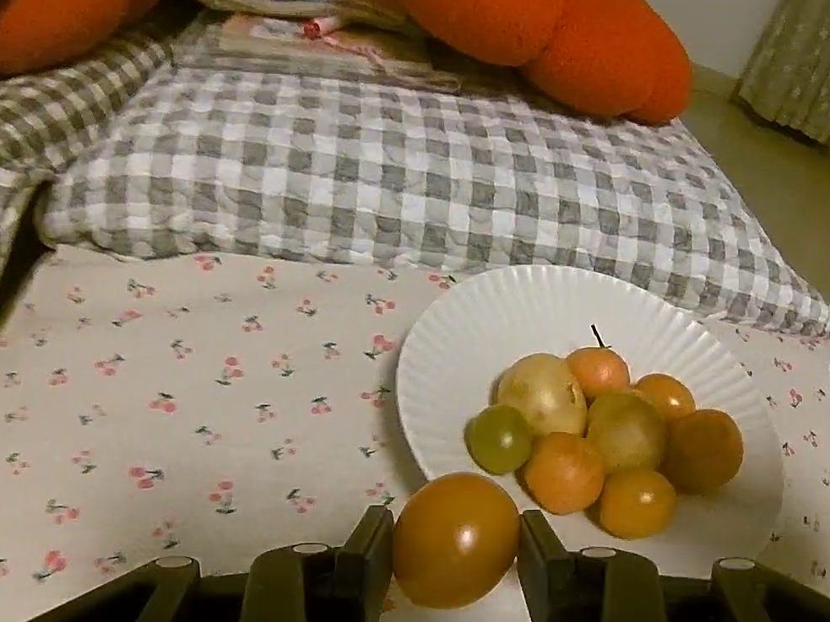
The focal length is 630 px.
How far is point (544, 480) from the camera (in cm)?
27.4
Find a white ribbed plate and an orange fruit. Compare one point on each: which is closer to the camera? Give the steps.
White ribbed plate: at (502, 316), depth ≈ 34.9 cm
Orange fruit: at (563, 473), depth ≈ 27.1 cm
Depths: 27.1 < 34.9
Closer to the camera: orange fruit
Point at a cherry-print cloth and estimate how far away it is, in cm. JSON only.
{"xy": [207, 408], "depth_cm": 30.8}
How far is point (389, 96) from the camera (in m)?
0.440
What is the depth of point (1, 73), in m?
0.380
